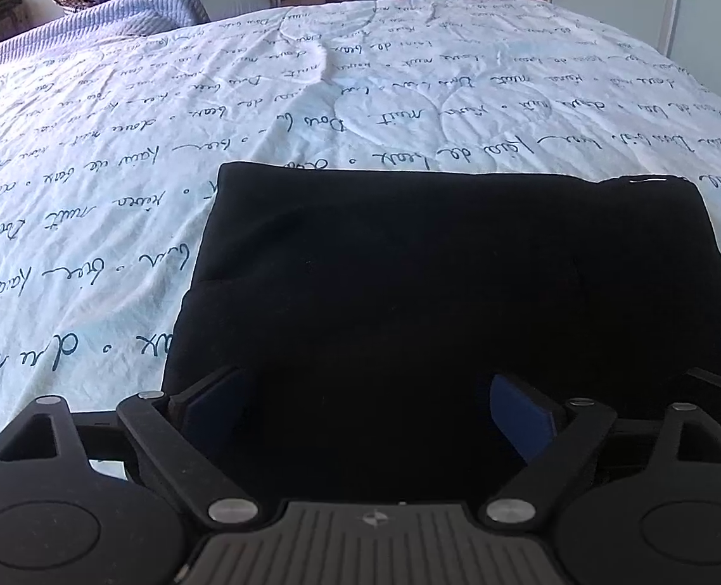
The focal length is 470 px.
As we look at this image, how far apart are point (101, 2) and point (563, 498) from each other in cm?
208.3

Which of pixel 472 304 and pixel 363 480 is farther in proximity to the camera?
pixel 472 304

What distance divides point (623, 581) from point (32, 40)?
1477mm

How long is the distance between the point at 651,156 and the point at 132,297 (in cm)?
36.8

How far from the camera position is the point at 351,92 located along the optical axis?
39.9cm

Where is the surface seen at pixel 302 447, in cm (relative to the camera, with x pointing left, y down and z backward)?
(1.9, 5.2, -15.2)

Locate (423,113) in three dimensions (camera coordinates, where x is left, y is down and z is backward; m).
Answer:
(-0.051, -0.144, -0.361)

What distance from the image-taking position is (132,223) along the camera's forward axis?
0.923 ft

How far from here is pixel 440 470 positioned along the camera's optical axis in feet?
0.47

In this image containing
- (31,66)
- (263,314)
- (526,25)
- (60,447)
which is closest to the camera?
(60,447)

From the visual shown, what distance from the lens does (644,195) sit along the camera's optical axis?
0.740 ft

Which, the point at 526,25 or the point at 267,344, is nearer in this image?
the point at 267,344

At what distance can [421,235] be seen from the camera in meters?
0.22

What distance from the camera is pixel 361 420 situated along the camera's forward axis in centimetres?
15.8

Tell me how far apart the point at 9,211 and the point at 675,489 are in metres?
0.43

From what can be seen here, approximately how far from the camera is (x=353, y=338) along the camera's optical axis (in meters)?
0.18

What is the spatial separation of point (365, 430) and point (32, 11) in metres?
3.20

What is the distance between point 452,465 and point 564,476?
0.263 feet

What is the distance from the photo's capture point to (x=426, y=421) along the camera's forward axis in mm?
156

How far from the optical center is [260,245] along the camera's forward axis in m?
0.22

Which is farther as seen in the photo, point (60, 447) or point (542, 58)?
point (542, 58)

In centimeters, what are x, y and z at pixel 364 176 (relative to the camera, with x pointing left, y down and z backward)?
(-0.2, -6.4, -25.4)

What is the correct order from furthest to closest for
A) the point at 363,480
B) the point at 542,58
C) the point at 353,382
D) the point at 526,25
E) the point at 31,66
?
the point at 31,66 > the point at 526,25 > the point at 542,58 > the point at 353,382 > the point at 363,480
